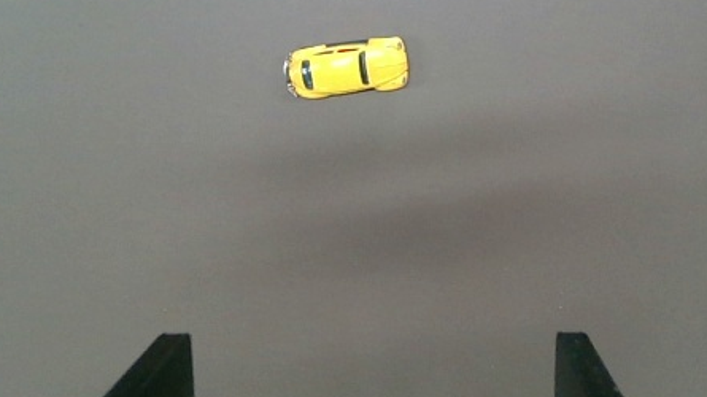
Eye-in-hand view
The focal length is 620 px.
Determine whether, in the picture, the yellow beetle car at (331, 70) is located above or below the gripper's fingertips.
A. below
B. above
B. above
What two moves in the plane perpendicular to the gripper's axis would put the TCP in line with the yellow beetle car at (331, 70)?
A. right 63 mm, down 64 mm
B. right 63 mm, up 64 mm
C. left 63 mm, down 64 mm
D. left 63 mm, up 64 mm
D. left 63 mm, up 64 mm
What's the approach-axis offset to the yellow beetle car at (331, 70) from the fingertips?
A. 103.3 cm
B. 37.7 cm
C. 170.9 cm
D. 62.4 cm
B. 37.7 cm
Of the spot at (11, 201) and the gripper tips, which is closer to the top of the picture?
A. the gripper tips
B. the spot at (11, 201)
B. the spot at (11, 201)
